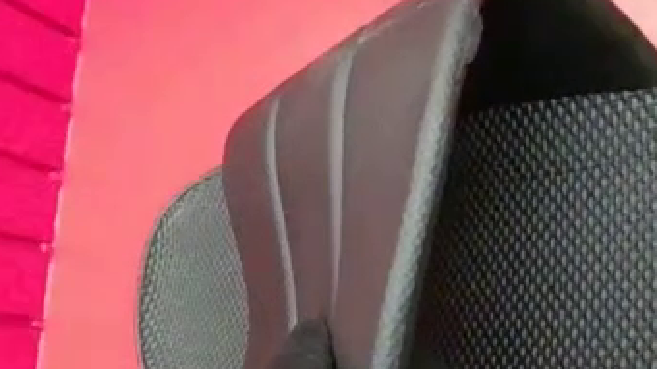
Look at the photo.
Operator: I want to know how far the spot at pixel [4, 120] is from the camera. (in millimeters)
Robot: Approx. 236 millimeters
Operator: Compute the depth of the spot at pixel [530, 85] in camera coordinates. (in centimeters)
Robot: Approx. 13.9 centimeters
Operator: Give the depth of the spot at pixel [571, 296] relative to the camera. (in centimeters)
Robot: Approx. 12.4 centimeters
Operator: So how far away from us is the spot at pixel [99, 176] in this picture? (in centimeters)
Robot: Approx. 24.5 centimeters
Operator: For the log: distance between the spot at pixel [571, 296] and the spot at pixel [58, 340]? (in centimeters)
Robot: Approx. 18.8 centimeters
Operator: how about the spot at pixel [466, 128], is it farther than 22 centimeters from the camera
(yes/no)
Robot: No
